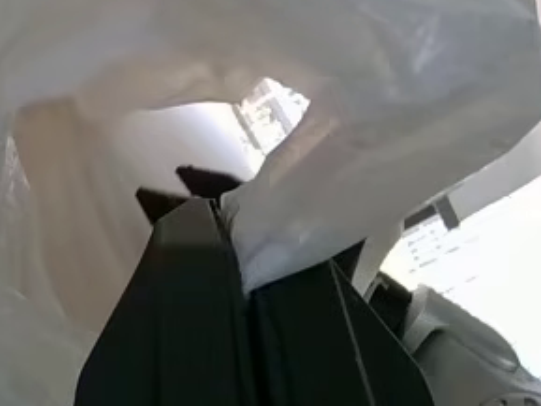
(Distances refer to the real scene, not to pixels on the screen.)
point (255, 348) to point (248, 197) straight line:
0.02 meters
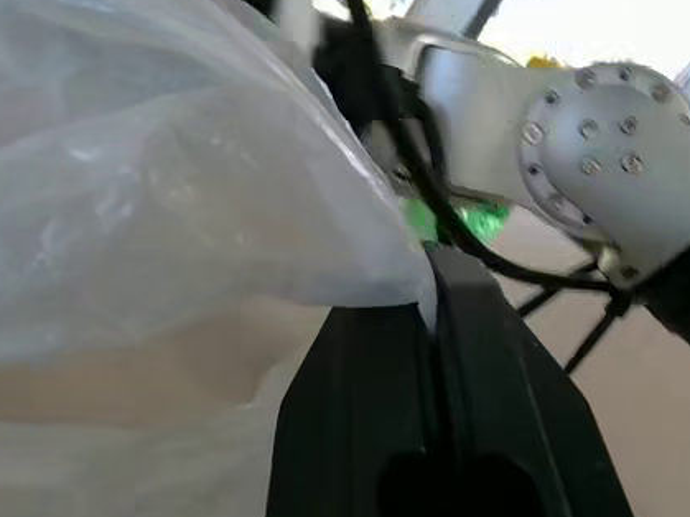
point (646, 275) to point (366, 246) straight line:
0.17 meters
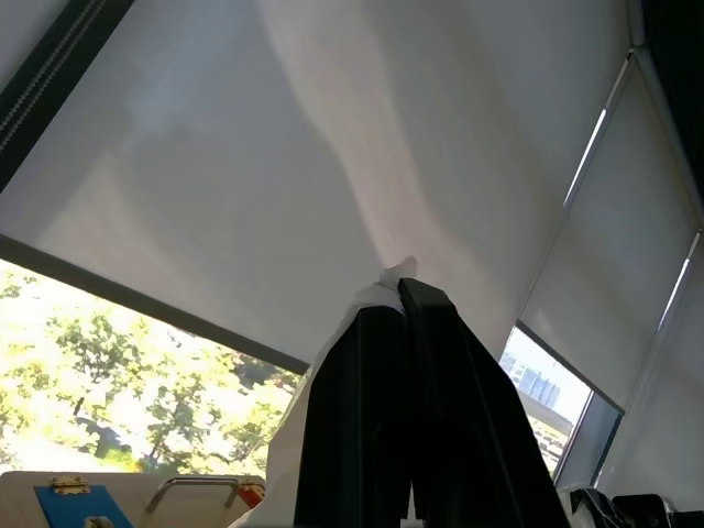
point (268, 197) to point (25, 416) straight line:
0.56 meters
